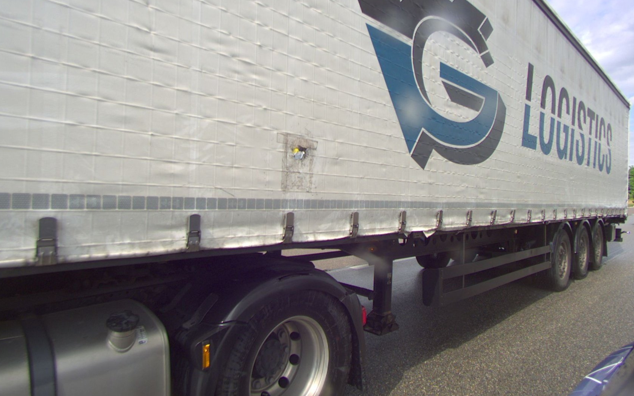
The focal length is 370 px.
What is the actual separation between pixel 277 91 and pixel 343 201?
1024 mm

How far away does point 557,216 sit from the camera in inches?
215

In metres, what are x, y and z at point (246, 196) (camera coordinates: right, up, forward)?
(-0.37, 0.01, 1.90)

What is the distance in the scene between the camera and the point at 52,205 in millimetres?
1206

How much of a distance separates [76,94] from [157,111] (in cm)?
28

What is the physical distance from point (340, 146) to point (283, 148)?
1.55 feet

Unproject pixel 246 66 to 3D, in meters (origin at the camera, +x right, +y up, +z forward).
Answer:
(-0.33, 0.58, 1.69)

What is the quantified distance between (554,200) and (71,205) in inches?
229

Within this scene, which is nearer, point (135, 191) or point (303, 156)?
point (135, 191)

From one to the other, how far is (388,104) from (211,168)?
1.46 metres

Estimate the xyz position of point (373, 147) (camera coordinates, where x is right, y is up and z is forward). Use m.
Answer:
(0.38, 0.33, 2.55)

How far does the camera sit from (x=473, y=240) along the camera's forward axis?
483 centimetres

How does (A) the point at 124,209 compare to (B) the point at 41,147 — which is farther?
(A) the point at 124,209

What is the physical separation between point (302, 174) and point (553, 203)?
4.96 m

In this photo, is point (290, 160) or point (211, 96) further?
point (290, 160)

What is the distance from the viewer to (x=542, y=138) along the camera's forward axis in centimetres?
492

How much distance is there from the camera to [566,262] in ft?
20.6

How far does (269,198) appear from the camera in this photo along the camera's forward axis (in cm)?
177

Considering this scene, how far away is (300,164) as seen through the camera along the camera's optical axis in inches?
74.8

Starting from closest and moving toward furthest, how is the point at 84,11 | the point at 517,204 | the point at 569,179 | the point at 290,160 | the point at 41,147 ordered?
the point at 41,147 → the point at 84,11 → the point at 290,160 → the point at 517,204 → the point at 569,179

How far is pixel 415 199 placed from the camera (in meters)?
2.76

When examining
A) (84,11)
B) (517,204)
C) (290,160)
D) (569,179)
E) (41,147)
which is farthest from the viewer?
(569,179)

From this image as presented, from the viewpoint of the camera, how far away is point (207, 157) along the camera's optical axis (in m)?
1.58
